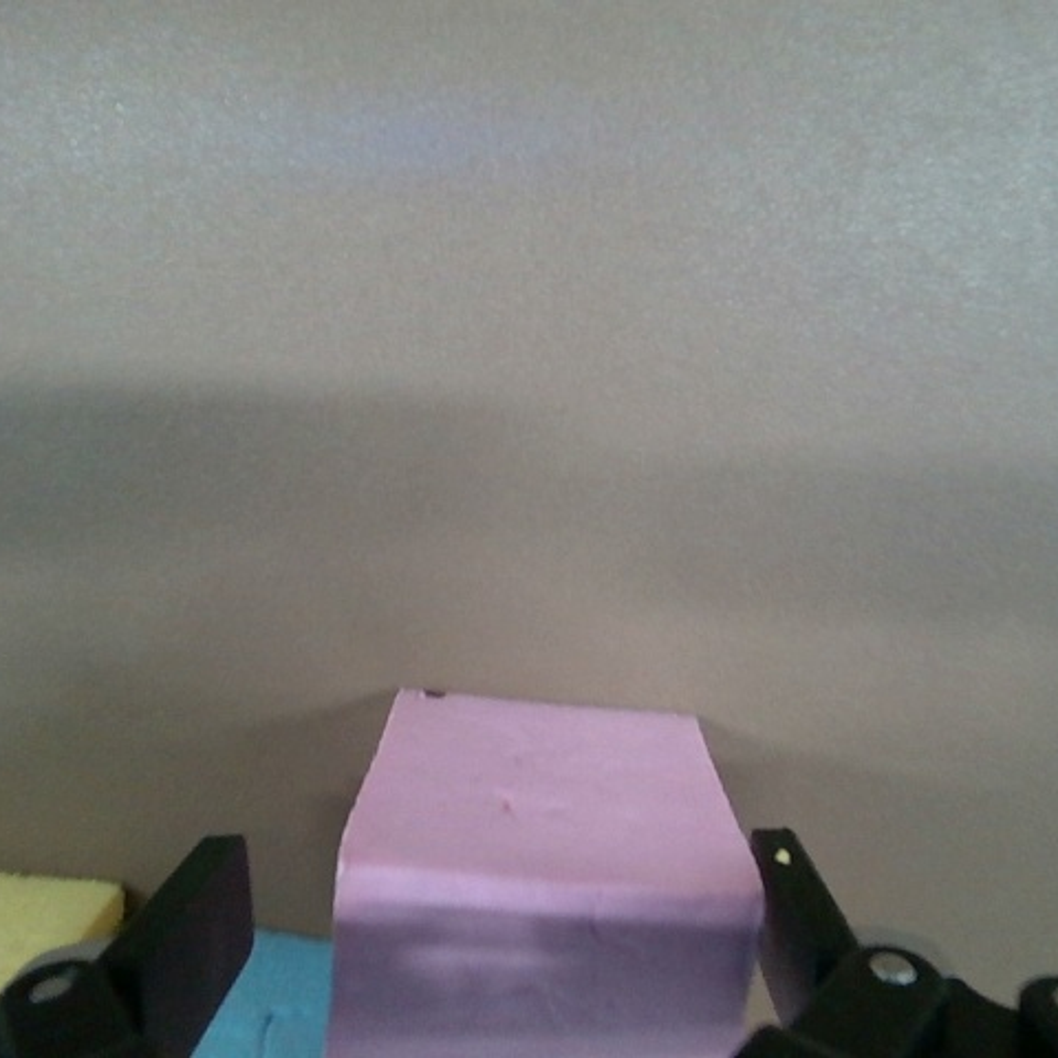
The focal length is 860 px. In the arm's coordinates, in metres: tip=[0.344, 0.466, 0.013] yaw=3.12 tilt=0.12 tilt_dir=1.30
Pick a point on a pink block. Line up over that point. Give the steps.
Pink block: pixel (549, 898)
Spot straight below the gripper: (502, 843)
Gap right in the image ≈ 0.011 m
Gap up in the image ≈ 0.017 m (as if seen from straight overhead; perspective puts the point's pixel below the landing spot)
Image right, in the arm's axes = (cos(yaw), sin(yaw)) = (cos(3.12), sin(3.12)) = (-1.000, 0.022)
Image up, in the arm's axes = (-sin(yaw), cos(yaw)) = (-0.022, -1.000)
Move = gap right * image right + gap up * image up = 0.011 * (-1.000, 0.022) + 0.017 * (-0.022, -1.000) = (-0.011, -0.017) m
Target = tip + move = (0.344, 0.466) + (-0.011, -0.017) = (0.333, 0.449) m
Distance to move = sqrt((-0.011)^2 + (-0.017)^2) = 0.02025 m
Already lined up (within 0.02 m)? 0.02025 >= 0.02, so no
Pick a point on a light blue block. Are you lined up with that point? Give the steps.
Light blue block: pixel (272, 1015)
Spot straight below the gripper: (502, 843)
Gap right in the image ≈ -0.042 m
Gap up in the image ≈ -0.028 m
Image right, in the arm's axes = (cos(yaw), sin(yaw)) = (cos(3.12), sin(3.12)) = (-1.000, 0.022)
Image up, in the arm's axes = (-sin(yaw), cos(yaw)) = (-0.022, -1.000)
Move = gap right * image right + gap up * image up = -0.042 * (-1.000, 0.022) + (-0.028) * (-0.022, -1.000) = (0.043, 0.027) m
Target = tip + move = (0.344, 0.466) + (0.043, 0.027) = (0.387, 0.493) m
Distance to move = sqrt(0.043^2 + 0.027^2) = 0.051 m
Lined up (within 0.02 m)? 0.051 >= 0.02, so no
